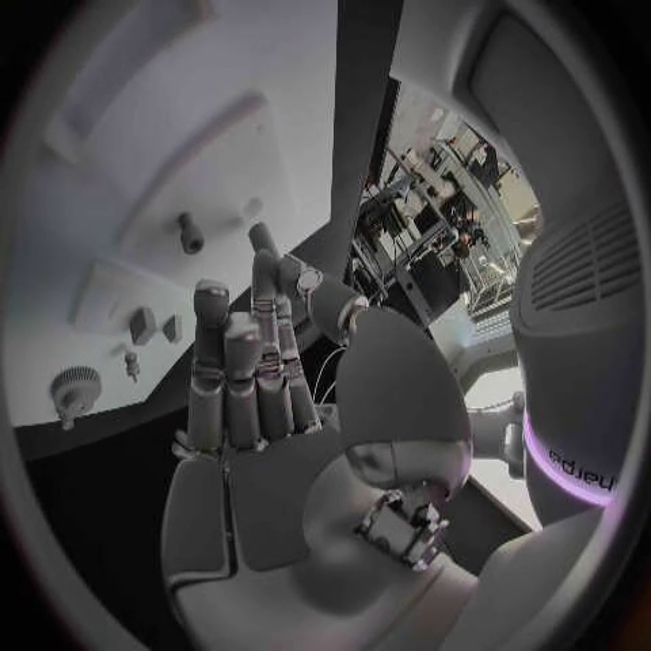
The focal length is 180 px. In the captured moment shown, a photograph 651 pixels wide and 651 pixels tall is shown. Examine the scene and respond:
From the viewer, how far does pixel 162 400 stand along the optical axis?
0.282m

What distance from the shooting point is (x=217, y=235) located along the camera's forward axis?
121 mm

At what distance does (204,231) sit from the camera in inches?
4.21

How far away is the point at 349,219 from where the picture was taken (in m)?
0.268

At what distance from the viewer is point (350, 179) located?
0.609 feet

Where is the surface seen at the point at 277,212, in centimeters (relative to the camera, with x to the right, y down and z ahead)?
(-3.9, -8.2, 15.1)

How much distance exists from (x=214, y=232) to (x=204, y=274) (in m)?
0.044

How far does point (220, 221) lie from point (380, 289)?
96.1cm

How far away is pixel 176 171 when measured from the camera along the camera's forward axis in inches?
2.52

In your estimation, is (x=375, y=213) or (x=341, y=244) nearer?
(x=341, y=244)

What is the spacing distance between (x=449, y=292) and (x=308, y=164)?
117.8 cm

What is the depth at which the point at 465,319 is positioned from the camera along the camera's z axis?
10.055 feet

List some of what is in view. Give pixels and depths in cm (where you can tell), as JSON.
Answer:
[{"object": "short peg", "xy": [189, 235], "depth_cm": 8.3}, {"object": "board", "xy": [109, 204]}, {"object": "gear", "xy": [71, 391]}]

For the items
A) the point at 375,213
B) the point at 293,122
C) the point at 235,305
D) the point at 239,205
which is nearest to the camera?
the point at 293,122

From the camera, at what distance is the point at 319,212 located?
200 mm

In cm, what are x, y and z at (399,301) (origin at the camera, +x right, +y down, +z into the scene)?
(51.3, -12.0, 112.4)

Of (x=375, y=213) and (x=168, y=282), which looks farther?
(x=375, y=213)

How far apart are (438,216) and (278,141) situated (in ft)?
4.510
